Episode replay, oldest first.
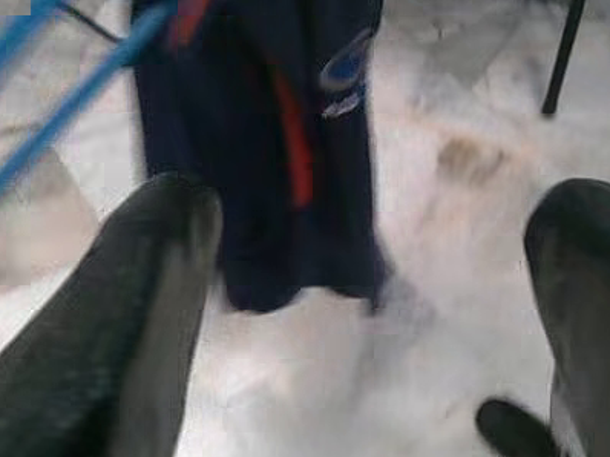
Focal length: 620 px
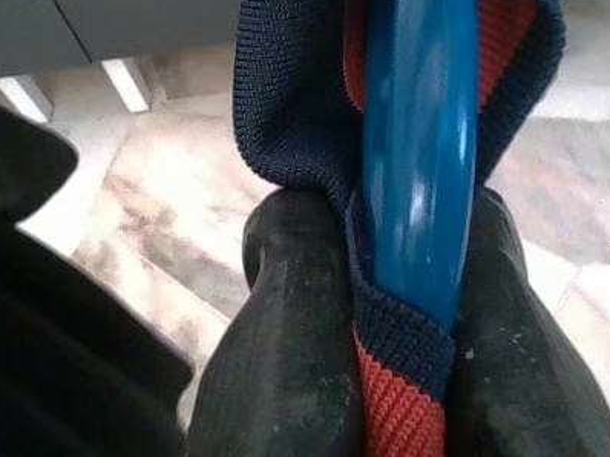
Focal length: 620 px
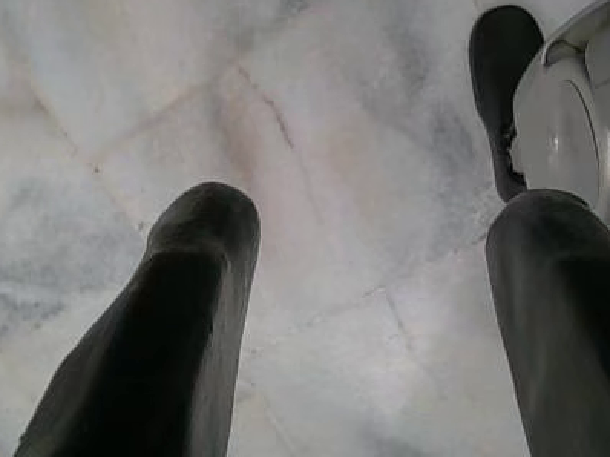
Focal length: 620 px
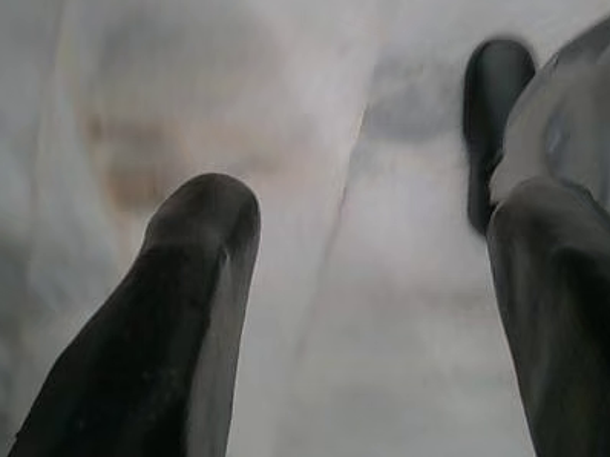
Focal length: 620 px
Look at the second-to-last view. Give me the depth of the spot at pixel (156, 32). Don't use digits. six hundred three millimetres
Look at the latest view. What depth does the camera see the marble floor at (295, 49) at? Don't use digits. five hundred sixty-nine millimetres
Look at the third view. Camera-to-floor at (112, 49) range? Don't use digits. six hundred fifteen millimetres
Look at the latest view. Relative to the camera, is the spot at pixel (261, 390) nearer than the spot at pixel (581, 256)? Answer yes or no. no
